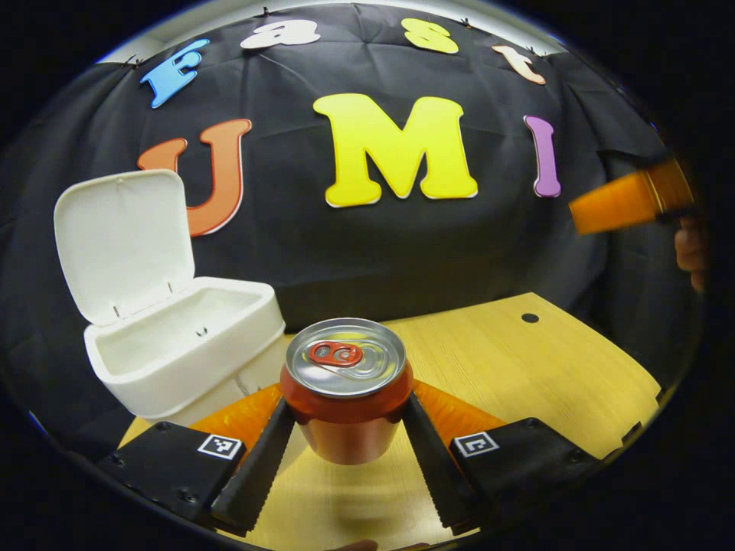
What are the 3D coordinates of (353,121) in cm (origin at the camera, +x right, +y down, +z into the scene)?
(-2.3, -36.0, 40.9)

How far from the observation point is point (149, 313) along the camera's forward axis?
207 mm

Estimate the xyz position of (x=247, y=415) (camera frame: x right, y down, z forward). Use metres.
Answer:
(-0.055, 0.074, 0.086)

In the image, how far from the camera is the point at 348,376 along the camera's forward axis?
0.312ft

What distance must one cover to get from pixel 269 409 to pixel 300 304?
453 mm

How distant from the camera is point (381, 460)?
253 mm

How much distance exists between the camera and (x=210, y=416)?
0.255 feet

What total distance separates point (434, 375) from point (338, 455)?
36.6 centimetres

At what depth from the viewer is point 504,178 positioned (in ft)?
1.61

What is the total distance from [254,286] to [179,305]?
0.13 m

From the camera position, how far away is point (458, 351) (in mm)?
488

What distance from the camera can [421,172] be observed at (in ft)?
1.50

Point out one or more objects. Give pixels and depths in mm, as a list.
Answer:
- pop can (347, 389): 88 mm
- wooden desktop (538, 366): 399 mm
- garbage bin (186, 360): 128 mm

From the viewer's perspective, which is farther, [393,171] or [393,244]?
[393,244]

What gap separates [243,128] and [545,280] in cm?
92.5

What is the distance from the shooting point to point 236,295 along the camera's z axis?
245 millimetres

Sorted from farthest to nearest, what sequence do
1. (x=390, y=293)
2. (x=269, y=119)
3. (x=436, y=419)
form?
1. (x=390, y=293)
2. (x=269, y=119)
3. (x=436, y=419)

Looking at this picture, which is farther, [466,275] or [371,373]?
[466,275]
